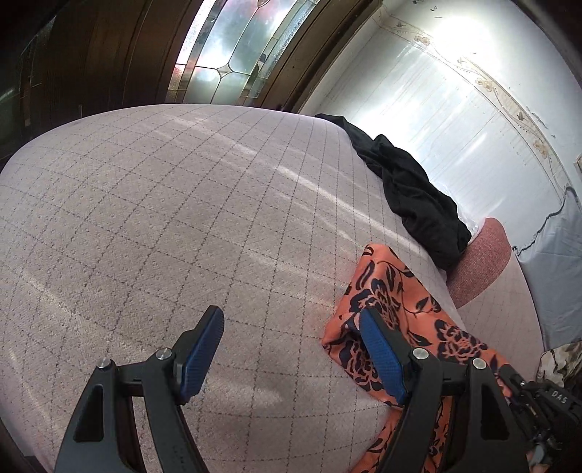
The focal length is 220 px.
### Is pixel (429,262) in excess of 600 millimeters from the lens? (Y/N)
N

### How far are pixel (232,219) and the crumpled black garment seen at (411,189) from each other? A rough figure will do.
386 millimeters

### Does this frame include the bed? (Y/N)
Y

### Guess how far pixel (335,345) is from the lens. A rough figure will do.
177 millimeters

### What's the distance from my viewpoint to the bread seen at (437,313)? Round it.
bread not visible

